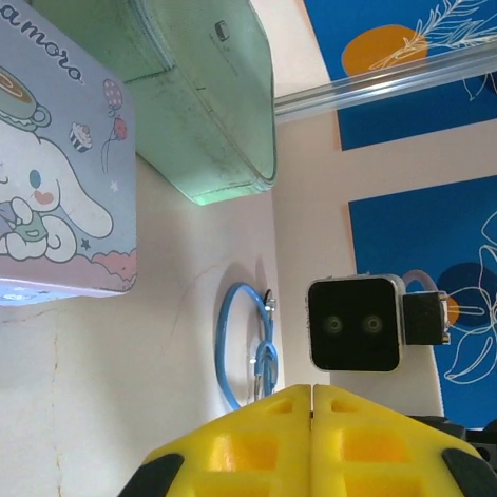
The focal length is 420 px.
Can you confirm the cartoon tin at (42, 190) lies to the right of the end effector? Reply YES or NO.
NO.
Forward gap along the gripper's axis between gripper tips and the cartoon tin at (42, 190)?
Around 10.4 cm.
